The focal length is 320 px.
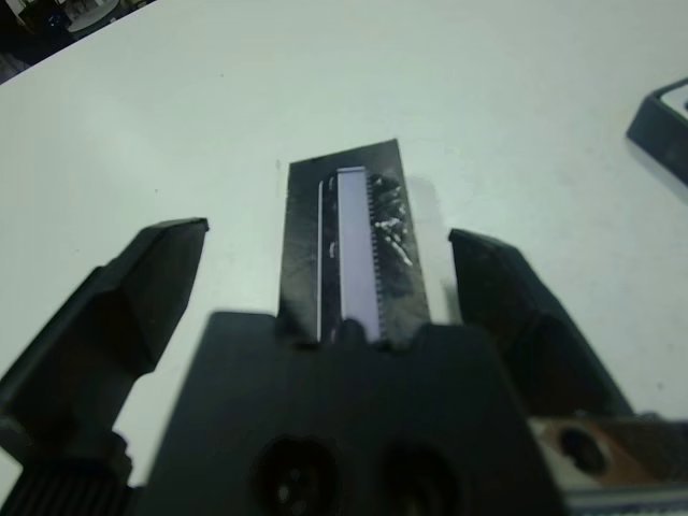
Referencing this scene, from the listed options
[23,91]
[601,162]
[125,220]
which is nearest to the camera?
[601,162]

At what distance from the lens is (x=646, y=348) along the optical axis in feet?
0.33

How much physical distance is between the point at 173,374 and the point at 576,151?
21.1cm

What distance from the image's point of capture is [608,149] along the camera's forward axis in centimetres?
14.0

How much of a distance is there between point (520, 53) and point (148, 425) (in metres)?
0.28

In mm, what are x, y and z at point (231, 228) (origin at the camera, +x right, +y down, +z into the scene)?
(-56, -18, 182)

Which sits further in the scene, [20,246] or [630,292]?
[20,246]

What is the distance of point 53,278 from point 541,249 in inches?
11.00

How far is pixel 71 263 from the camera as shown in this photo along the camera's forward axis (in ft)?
0.69

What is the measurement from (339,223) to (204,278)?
84mm

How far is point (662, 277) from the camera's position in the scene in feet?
0.36

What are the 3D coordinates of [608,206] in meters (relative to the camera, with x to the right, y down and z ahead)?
(0.114, -0.022, 0.127)

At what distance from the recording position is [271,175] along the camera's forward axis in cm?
19.6

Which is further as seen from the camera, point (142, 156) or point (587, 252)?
point (142, 156)

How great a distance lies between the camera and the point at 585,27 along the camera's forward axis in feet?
0.61

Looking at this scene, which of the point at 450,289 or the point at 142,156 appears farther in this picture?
the point at 142,156

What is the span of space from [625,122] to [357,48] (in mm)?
181

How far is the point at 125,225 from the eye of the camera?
216 millimetres

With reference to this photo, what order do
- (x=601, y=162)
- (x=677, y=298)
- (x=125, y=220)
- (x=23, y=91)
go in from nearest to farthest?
(x=677, y=298) → (x=601, y=162) → (x=125, y=220) → (x=23, y=91)

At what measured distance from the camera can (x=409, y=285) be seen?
0.356 feet

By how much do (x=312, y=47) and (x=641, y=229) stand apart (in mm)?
256

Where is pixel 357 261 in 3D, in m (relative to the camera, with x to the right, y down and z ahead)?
(0.011, 0.001, 0.117)

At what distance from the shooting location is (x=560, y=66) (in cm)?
17.5
